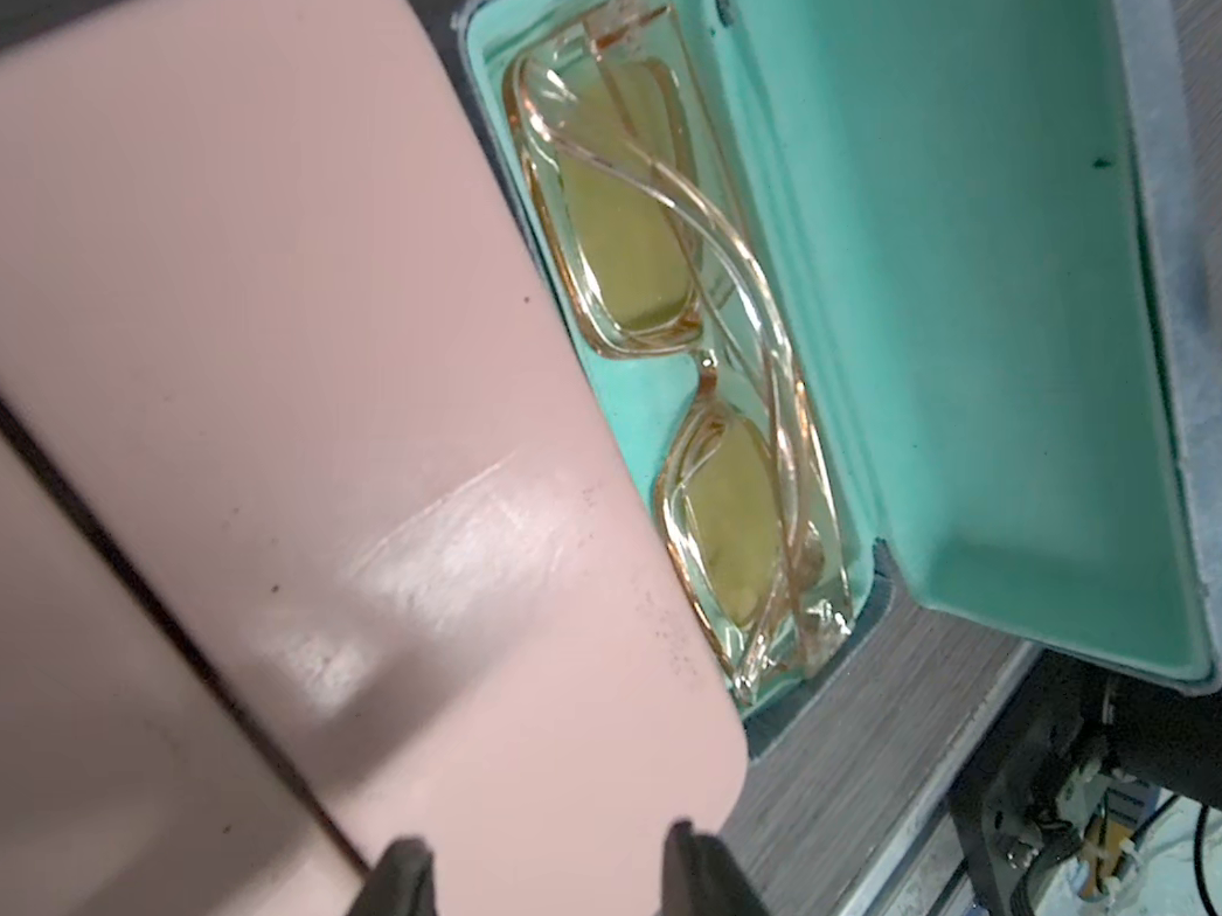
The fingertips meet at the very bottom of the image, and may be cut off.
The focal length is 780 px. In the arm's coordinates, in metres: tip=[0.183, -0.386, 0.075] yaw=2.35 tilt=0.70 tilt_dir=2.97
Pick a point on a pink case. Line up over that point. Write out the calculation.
Pink case: pixel (196, 208)
Spot straight below the gripper: (439, 792)
Gap right in the image ≈ -0.032 m
Gap up in the image ≈ 0.076 m
Image right, in the arm's axes = (cos(yaw), sin(yaw)) = (cos(2.35), sin(2.35)) = (-0.703, 0.711)
Image up, in the arm's axes = (-sin(yaw), cos(yaw)) = (-0.711, -0.703)
Move = gap right · image right + gap up · image up = -0.032 · (-0.703, 0.711) + 0.076 · (-0.711, -0.703) = (-0.032, -0.076) m
New position = tip + move = (0.183, -0.386) + (-0.032, -0.076) = (0.151, -0.462) m
Distance to move = √((-0.032)² + (-0.076)²) = 0.082 m
Lined up before moving (within 0.02 m)? 0.082 ≥ 0.02, so no
